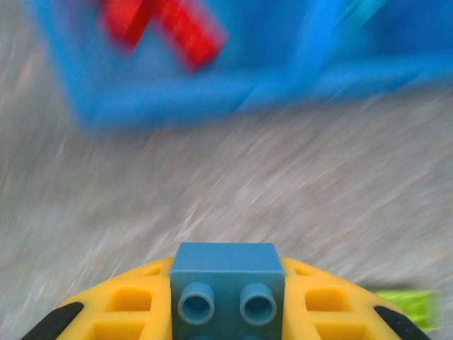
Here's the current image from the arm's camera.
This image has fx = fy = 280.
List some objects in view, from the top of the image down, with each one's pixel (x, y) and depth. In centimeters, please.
red toy brick: [126, 20], 20.1 cm
red toy brick: [199, 40], 22.5 cm
blue plastic bin: [274, 52], 20.4 cm
lime green toy brick: [421, 307], 24.7 cm

